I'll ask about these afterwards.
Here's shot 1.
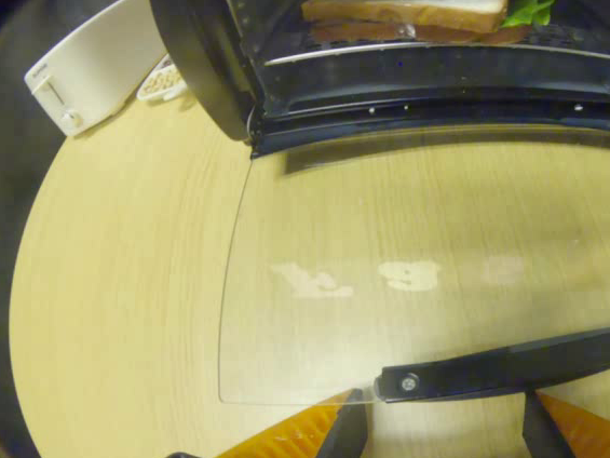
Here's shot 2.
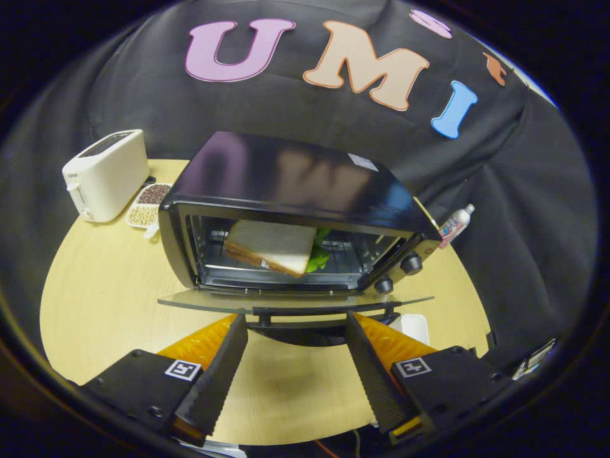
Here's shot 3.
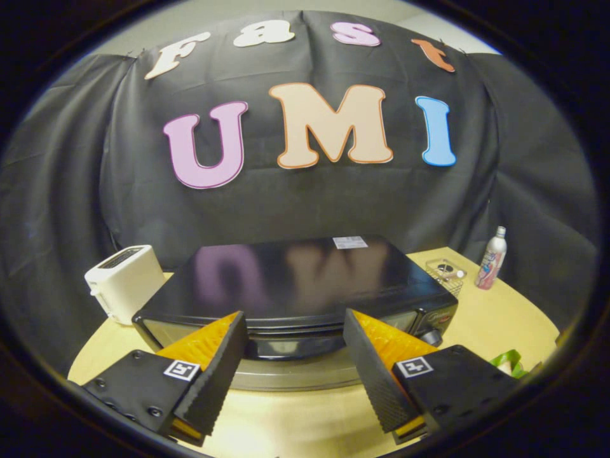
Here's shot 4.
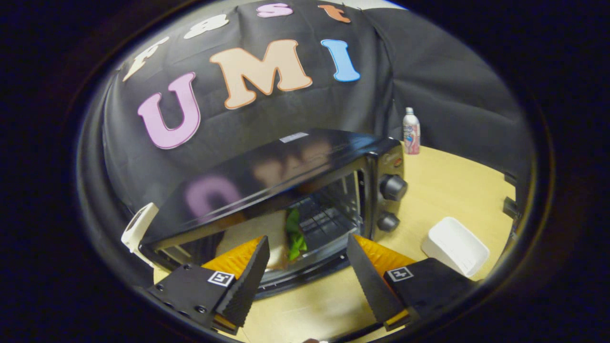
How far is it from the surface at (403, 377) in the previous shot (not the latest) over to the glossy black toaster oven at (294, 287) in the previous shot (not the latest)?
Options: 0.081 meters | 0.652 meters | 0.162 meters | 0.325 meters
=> 0.162 meters
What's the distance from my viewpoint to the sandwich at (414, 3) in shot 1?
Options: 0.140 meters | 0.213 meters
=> 0.140 meters
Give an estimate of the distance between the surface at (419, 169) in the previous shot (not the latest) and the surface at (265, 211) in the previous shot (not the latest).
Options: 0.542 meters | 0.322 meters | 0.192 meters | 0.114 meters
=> 0.542 meters
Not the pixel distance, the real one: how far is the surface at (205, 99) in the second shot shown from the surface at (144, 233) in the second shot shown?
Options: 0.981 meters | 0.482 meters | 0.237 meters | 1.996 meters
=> 0.482 meters
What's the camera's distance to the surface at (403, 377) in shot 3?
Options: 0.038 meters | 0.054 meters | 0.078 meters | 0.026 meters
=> 0.054 meters
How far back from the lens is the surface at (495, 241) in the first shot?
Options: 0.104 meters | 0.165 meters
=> 0.165 meters
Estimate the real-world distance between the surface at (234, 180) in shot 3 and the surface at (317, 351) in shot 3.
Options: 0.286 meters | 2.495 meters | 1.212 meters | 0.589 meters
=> 0.589 meters
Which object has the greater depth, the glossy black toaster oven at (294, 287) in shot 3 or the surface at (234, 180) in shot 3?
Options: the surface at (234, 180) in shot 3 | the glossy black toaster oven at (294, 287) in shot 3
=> the surface at (234, 180) in shot 3
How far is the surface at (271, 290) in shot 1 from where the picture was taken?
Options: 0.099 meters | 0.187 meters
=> 0.187 meters
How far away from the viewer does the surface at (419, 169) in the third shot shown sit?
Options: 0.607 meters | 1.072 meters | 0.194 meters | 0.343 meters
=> 0.607 meters
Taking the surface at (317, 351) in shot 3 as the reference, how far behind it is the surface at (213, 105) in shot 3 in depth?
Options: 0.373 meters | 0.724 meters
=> 0.373 meters
